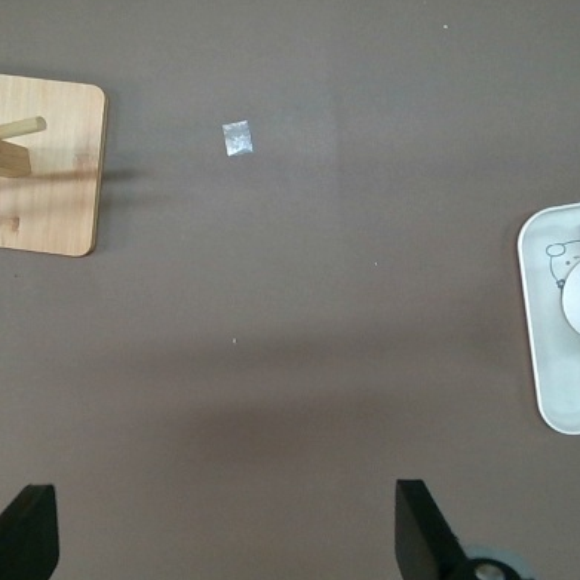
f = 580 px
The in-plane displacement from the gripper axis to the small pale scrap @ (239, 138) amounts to 0.015m left and 0.158m up.
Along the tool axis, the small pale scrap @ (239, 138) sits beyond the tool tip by 0.382m.
